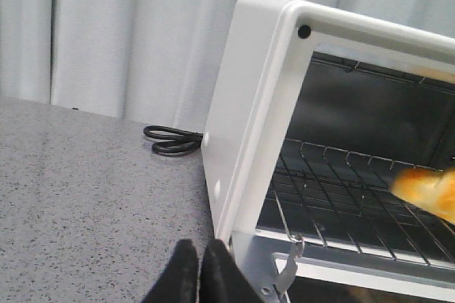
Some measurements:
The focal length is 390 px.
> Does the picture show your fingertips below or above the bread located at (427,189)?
In the picture, the fingertips are below the bread located at (427,189).
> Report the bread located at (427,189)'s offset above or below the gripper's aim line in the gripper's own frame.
It's 5.6 centimeters down in the gripper's frame.
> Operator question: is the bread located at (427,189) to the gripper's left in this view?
Nope
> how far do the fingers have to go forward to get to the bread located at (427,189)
Still 17.3 centimeters.
